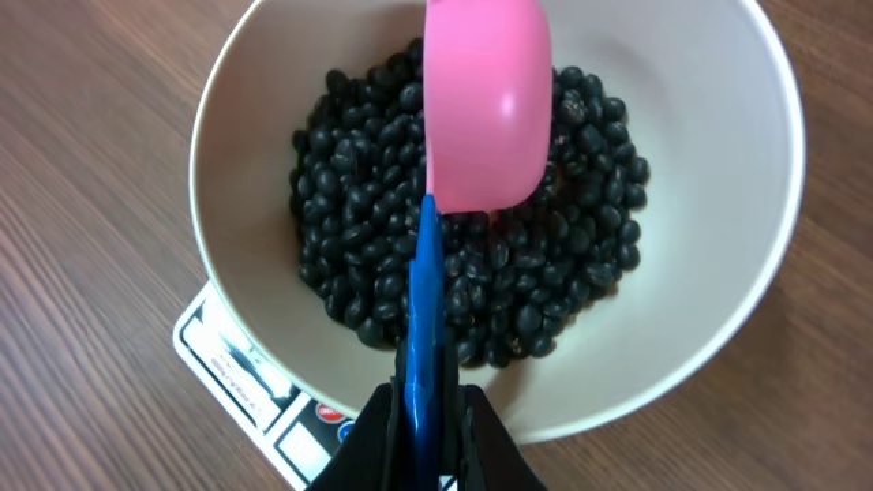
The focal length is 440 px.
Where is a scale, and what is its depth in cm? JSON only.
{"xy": [298, 430], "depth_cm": 19.5}
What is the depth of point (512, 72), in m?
0.113
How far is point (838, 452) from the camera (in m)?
0.177
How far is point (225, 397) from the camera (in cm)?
20.5
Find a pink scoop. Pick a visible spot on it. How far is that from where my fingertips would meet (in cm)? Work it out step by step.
Where the fingertips would meet: pixel (430, 407), depth: about 9.5 cm
Pink scoop: pixel (486, 34), depth: about 11.3 cm
Ahead = object depth - fingertip depth = 11.3 - 9.5 = 1.8 cm
Right of the fingertips: about 1.4 cm
Down from the fingertips: about -8.9 cm
Distance = sqrt(ahead^2 + right^2 + down^2) = sqrt(1.8^2 + 1.4^2 + (-8.9)^2) = 9.2 cm
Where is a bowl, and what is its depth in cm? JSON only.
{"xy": [684, 55], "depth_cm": 14.0}
